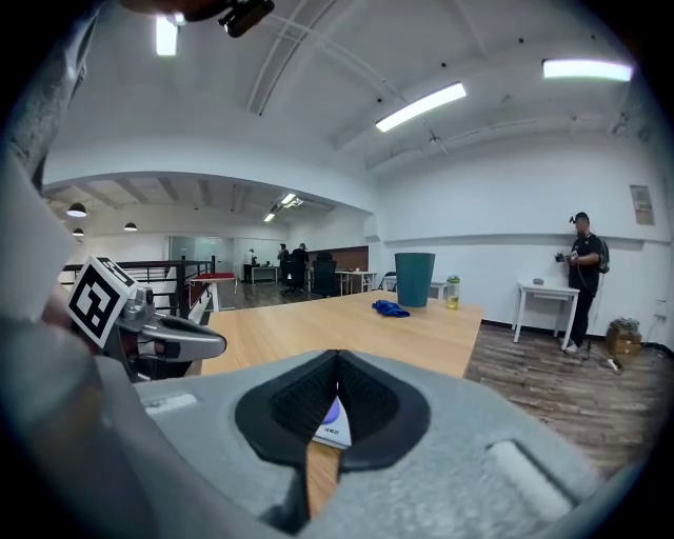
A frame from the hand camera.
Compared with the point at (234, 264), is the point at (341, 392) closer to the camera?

Yes

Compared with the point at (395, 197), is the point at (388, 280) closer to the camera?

Yes

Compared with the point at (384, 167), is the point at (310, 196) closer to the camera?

Yes

